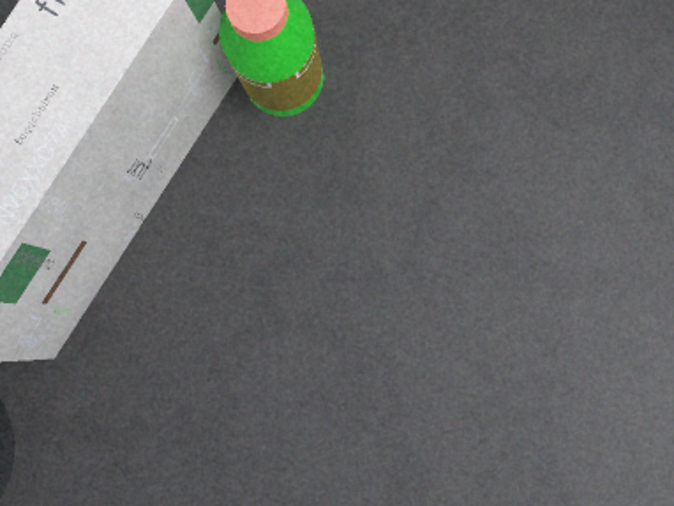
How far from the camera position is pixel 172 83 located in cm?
50.5

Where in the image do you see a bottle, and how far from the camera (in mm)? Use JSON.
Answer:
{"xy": [270, 46], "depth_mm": 490}

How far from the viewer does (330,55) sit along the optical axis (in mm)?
604

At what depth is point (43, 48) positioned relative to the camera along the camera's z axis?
1.451ft

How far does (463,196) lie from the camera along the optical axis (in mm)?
592

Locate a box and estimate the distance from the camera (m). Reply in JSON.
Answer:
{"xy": [44, 154], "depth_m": 0.438}

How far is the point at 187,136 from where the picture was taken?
0.583 metres

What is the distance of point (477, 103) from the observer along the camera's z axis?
59.7 centimetres
